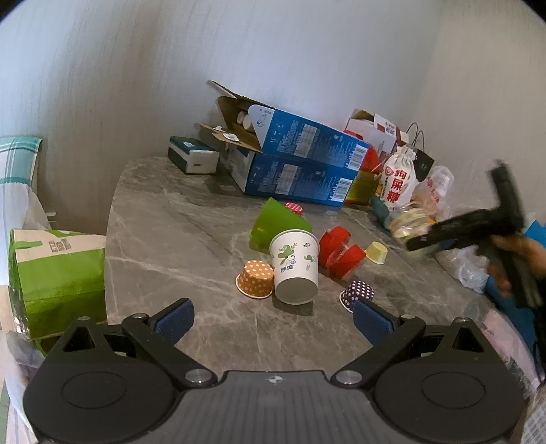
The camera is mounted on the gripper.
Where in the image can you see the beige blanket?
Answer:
I can't spot any beige blanket.
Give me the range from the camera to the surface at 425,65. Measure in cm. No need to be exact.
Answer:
The depth is 82 cm.
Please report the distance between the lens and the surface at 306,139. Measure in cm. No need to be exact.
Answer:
The depth is 53 cm.
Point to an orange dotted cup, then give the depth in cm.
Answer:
256,278, 29 cm
